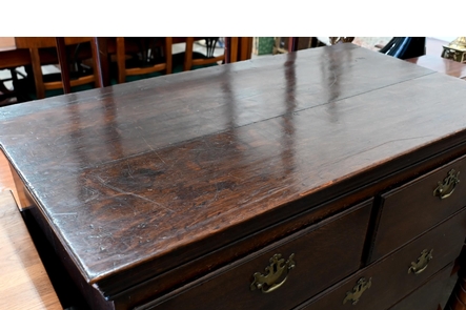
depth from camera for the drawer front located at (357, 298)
Estimated at 149.4 cm.

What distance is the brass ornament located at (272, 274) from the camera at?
About 124.8 cm.

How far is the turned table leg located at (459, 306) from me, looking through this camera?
200.1 cm.

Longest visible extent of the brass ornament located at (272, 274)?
Best guess, 10.0 cm.

